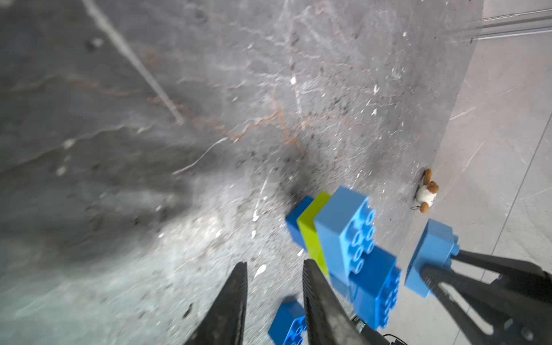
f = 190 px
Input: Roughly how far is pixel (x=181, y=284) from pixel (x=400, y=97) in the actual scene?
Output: 31.4 centimeters
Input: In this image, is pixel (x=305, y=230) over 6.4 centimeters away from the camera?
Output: Yep
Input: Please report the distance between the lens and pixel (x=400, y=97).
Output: 26.5 centimeters
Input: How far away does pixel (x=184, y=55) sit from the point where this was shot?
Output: 8.6 centimeters
